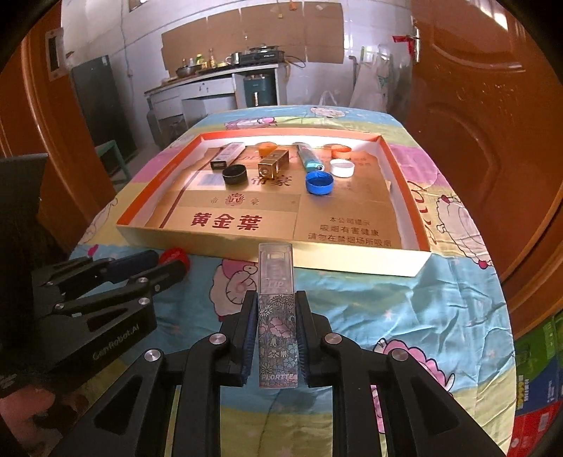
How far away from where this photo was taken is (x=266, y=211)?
217 mm

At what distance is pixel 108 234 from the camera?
0.224 m

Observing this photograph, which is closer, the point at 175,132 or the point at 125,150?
the point at 175,132

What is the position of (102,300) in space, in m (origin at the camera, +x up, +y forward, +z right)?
(-0.034, 0.090, -0.098)

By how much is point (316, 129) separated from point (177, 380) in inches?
13.10

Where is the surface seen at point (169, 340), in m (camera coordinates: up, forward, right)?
(-0.076, 0.139, -0.083)

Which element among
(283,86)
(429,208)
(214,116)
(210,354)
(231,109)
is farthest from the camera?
(231,109)

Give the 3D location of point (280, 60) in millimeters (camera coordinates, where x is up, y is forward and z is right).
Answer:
(1275, 1150, 18)

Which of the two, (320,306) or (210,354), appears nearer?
(210,354)

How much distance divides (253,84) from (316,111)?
130.1 cm

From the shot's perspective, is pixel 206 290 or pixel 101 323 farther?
pixel 206 290

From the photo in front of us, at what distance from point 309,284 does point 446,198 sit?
9.02 inches

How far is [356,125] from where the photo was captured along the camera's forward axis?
39.6 cm

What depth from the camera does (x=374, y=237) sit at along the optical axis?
7.33 inches

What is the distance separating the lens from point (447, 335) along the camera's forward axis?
0.385 ft

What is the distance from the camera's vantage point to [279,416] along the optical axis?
10.1 cm

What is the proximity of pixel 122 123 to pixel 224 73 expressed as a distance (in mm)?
1641

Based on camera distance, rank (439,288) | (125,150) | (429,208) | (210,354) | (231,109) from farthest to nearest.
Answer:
(125,150), (231,109), (429,208), (439,288), (210,354)

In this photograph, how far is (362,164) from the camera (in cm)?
26.6

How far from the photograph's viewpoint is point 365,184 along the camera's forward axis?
0.235 metres

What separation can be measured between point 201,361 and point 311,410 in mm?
87

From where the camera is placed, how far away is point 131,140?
208.3cm

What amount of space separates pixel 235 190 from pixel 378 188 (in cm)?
16.7
